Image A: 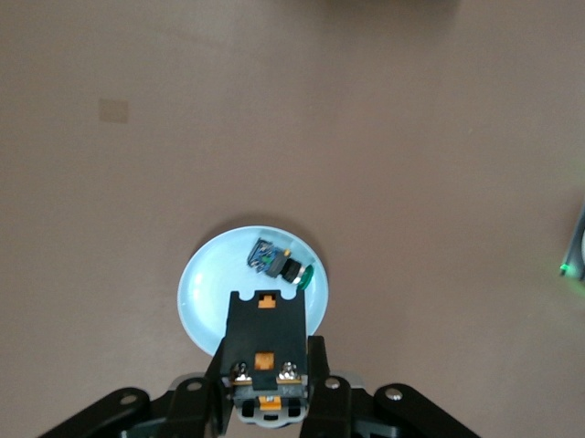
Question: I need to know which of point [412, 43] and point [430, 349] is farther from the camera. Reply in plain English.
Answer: It would be point [430, 349].

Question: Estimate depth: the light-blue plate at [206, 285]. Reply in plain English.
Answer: 44.0cm or so.

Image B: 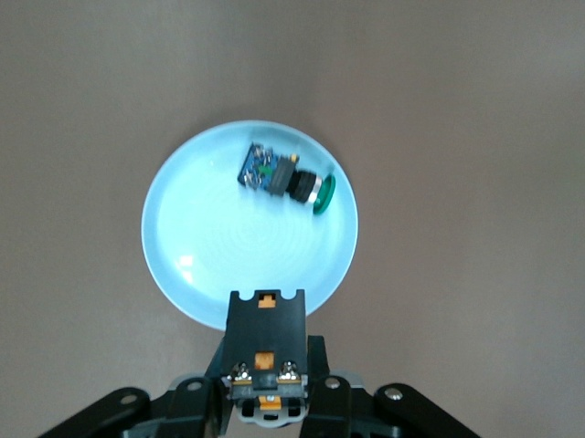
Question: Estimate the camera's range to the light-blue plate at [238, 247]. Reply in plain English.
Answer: Roughly 31.8cm.

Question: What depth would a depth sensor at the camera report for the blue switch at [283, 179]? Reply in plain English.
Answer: 28.5cm or so.

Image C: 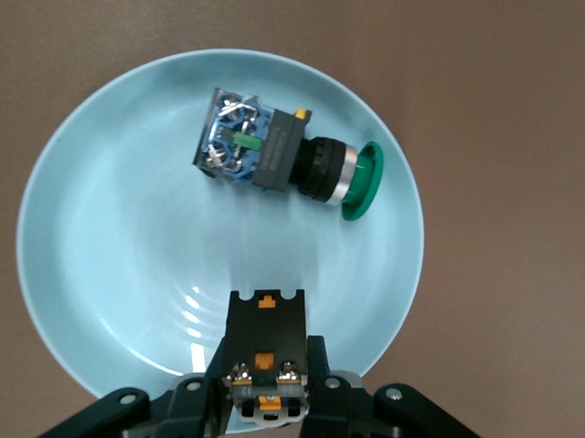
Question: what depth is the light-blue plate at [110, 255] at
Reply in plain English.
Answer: 16.9cm from the camera.

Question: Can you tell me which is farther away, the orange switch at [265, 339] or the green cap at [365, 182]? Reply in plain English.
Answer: I think the green cap.

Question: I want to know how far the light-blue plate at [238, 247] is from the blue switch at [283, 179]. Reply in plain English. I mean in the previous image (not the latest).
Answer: Best guess: 7.9cm.

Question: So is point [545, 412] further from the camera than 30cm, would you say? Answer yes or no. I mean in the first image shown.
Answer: yes

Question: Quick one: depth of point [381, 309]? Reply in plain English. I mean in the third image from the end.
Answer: The depth is 48.8cm.

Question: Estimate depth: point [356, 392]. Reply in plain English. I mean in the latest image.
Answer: Looks like 12.0cm.

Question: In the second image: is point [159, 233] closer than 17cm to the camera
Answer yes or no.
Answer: no

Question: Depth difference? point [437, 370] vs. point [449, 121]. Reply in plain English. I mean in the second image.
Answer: That's about 5.8cm.

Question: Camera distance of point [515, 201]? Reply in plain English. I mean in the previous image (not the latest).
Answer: 37.2cm or so.

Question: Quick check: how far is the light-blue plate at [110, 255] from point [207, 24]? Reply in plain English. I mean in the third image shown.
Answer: Roughly 11.7cm.

